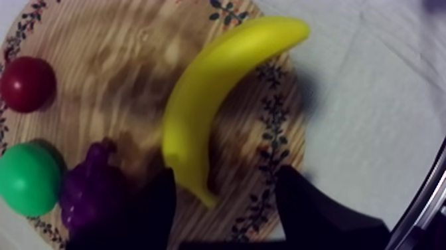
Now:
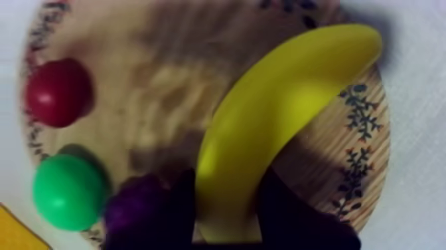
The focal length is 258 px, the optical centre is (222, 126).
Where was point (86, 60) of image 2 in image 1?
[50, 58]
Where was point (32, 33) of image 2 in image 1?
[7, 40]
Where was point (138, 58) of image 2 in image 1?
[91, 51]
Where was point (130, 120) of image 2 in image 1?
[84, 104]
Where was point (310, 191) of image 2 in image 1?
[243, 143]
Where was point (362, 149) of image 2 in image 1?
[280, 94]
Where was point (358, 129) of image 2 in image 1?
[271, 78]
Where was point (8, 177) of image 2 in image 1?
out of view
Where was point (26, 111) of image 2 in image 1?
out of view
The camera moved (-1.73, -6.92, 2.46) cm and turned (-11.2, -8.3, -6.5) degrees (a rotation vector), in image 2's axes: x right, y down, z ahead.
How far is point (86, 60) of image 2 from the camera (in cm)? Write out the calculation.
Same point in image 1: (50, 58)
Lens distortion: too large to triangulate
Depth: about 17.7 cm
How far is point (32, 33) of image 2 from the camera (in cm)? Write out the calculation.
Same point in image 1: (7, 40)
Lens distortion: too large to triangulate
Depth: about 17.1 cm
